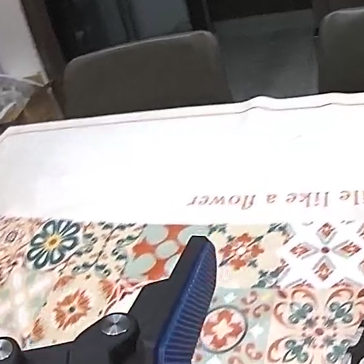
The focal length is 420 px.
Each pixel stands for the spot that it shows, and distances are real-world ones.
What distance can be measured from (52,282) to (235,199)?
258 mm

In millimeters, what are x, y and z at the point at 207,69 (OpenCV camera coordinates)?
(42, -205, 754)

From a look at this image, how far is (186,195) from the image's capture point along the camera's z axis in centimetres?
55.6

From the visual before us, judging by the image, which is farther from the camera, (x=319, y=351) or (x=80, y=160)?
(x=80, y=160)

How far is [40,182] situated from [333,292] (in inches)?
20.80

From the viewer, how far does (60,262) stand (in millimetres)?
529

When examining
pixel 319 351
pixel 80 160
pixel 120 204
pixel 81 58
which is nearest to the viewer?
pixel 319 351

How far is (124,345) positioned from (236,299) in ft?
1.08

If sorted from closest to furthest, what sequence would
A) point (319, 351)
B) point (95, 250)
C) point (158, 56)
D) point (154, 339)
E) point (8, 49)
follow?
point (154, 339), point (319, 351), point (95, 250), point (158, 56), point (8, 49)

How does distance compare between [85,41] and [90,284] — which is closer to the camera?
[90,284]

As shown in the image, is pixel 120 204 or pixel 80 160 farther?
pixel 80 160

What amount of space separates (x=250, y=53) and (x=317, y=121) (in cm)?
234.5

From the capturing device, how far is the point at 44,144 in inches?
32.50

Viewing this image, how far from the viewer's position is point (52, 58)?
6.177 feet

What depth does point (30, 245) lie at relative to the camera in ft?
1.89

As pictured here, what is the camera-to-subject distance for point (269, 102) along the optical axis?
2.247 feet

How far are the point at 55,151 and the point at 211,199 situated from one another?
0.39m

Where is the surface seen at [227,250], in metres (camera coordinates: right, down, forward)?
(0.048, 0.075, 0.456)

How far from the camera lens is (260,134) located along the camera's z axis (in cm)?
61.6

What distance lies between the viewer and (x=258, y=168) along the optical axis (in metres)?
0.55

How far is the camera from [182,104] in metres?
0.79

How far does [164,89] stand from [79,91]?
0.670ft

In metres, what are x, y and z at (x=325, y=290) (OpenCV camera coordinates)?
(0.131, 0.105, 0.369)
